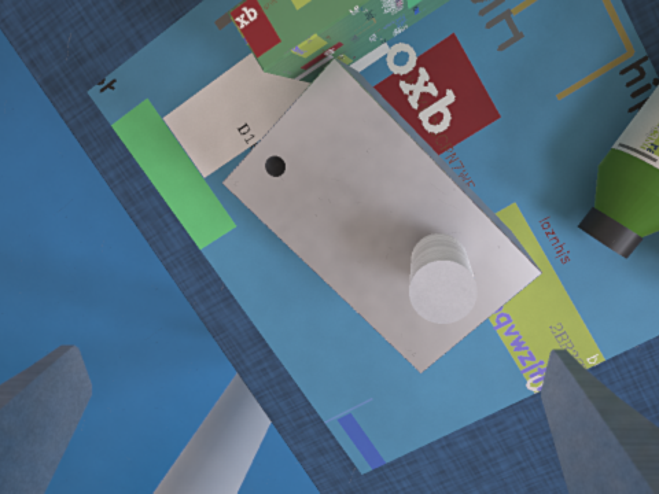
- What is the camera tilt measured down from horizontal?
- 71 deg
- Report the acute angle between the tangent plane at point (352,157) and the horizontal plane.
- 0 deg
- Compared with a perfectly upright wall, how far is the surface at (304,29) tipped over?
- 90 deg
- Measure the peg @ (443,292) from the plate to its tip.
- 41 mm
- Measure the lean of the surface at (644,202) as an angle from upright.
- 57 deg
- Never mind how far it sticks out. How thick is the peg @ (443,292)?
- 25 mm
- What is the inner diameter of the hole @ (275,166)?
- 9 mm
